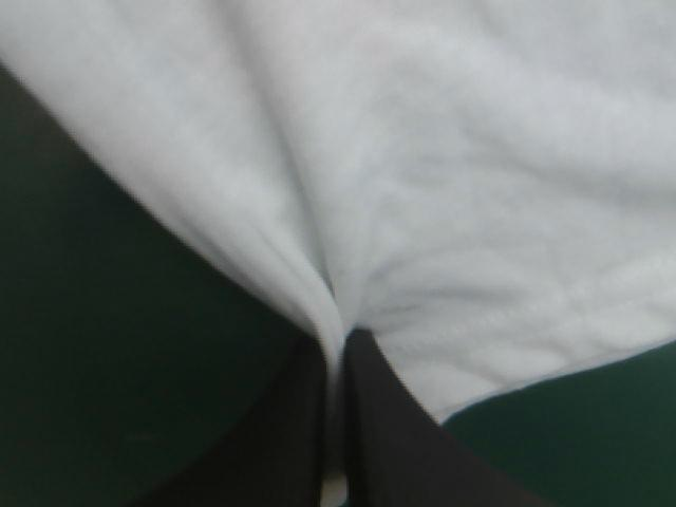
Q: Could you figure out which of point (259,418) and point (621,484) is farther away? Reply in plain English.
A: Of point (259,418) and point (621,484), the one with the larger depth is point (621,484).
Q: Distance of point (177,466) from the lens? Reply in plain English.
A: From the look of it, point (177,466) is 114 millimeters from the camera.
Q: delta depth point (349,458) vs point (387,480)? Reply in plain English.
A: Point (349,458) sits deeper in the scene than point (387,480), by 38 millimeters.
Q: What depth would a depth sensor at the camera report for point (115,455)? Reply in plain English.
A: The scene depth at point (115,455) is 112 millimeters.
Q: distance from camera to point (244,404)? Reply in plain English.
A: The z-distance from the camera to point (244,404) is 105 millimeters.
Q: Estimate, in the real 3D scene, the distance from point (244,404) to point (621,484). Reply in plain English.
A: The 3D distance between point (244,404) and point (621,484) comes to 93 millimeters.
